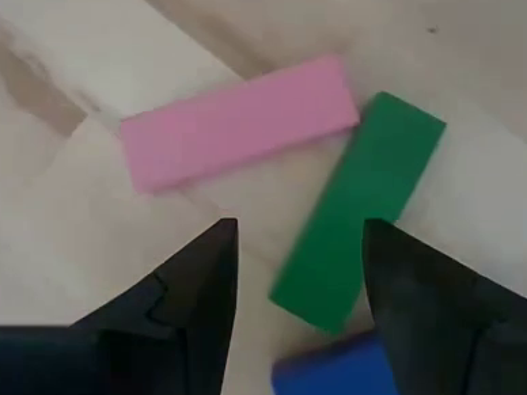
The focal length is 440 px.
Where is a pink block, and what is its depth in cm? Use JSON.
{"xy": [234, 121], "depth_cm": 14.0}
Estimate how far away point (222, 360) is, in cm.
8.3
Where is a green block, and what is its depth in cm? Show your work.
Pixel: (361, 209)
Edges: (301, 319), (410, 105)
Size in pixels = √((410 − 301)² + (319 − 105)²) = 240 px
Real size ≈ 7.5 cm
Distance = focal length × real size ÷ size in pixels = 440 × 7.5 ÷ 240 = 13.8 cm
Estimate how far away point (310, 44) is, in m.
0.155
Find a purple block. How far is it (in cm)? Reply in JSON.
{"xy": [330, 375], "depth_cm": 13.3}
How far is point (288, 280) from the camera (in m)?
0.138
